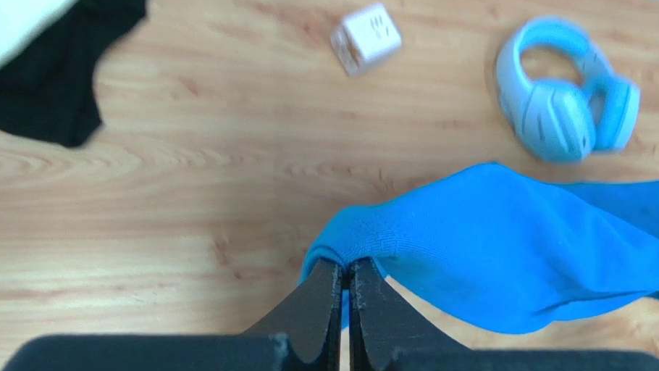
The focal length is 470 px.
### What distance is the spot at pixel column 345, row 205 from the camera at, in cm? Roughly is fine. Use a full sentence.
Measured from the camera, the spot at pixel column 345, row 205 is 56 centimetres away.

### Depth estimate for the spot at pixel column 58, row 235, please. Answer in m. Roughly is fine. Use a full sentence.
The z-distance from the camera to the spot at pixel column 58, row 235 is 0.46 metres.

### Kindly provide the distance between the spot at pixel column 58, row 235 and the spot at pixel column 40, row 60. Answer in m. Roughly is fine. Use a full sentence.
Measured point to point, the spot at pixel column 58, row 235 and the spot at pixel column 40, row 60 are 0.17 metres apart.

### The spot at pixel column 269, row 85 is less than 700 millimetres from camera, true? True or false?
true

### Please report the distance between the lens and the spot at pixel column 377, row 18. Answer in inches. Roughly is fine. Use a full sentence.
The spot at pixel column 377, row 18 appears at a camera distance of 21 inches.

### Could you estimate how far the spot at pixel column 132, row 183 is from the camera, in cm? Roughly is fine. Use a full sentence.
The spot at pixel column 132, row 183 sits 49 centimetres from the camera.

